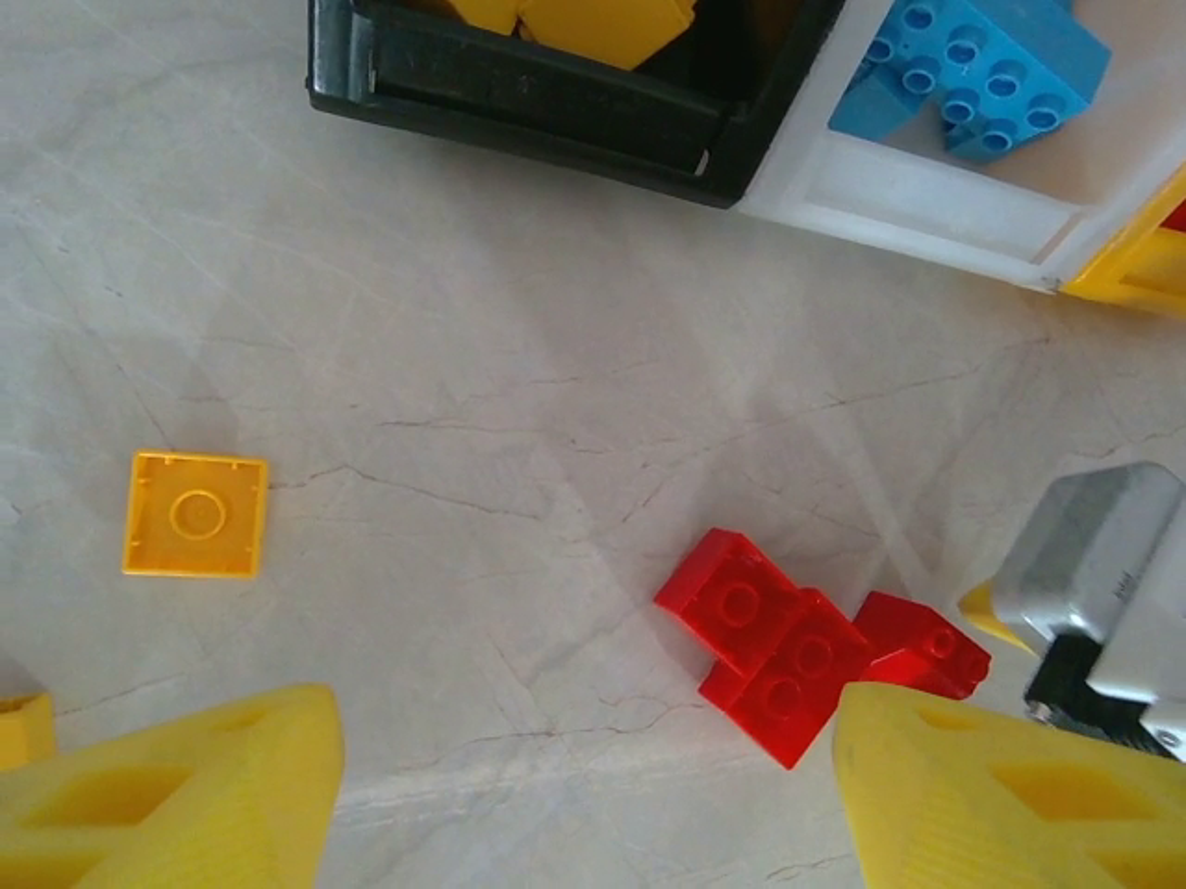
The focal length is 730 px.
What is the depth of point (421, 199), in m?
0.22
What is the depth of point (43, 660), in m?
0.19
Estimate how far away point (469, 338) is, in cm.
22.0
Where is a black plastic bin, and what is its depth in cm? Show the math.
Location: (686, 125)
Opposite edges: (314, 103), (788, 103)
Size in pixels = 788 - 314 = 474 px
True size: about 12.1 cm
Distance = focal length * true size / size in pixels = 730 * 12.1 / 474 = 18.6 cm
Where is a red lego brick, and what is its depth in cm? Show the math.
Location: (727, 591)
Opposite edges: (687, 558), (779, 640)
Size in pixels = sqrt((779 - 687)^2 + (640 - 558)^2) = 123 px
True size: about 3.7 cm
Distance = focal length * true size / size in pixels = 730 * 3.7 / 123 = 22.0 cm
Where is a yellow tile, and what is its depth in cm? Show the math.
Location: (195, 504)
Opposite edges: (191, 575), (199, 455)
Size in pixels = sqrt((199 - 191)^2 + (575 - 455)^2) = 120 px
True size: about 3.1 cm
Distance = focal length * true size / size in pixels = 730 * 3.1 / 120 = 18.9 cm
